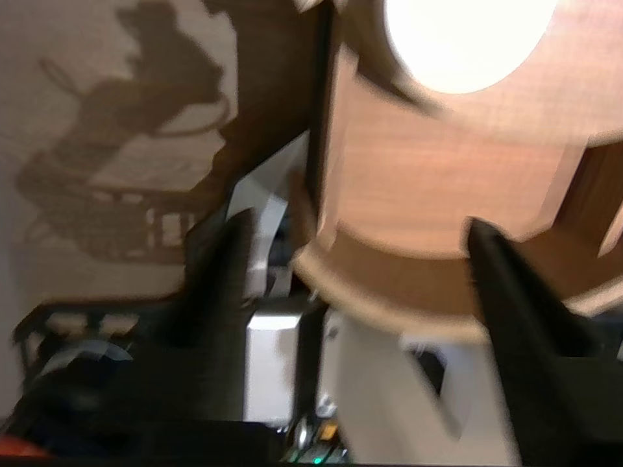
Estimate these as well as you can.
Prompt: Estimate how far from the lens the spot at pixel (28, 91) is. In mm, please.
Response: 871

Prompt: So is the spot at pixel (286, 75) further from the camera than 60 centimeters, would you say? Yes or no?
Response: yes

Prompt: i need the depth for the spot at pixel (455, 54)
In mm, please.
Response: 205

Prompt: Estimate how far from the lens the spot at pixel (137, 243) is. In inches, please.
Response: 40.6

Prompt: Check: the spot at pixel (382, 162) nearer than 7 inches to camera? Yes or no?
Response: no

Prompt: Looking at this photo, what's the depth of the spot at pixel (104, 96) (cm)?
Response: 87.7

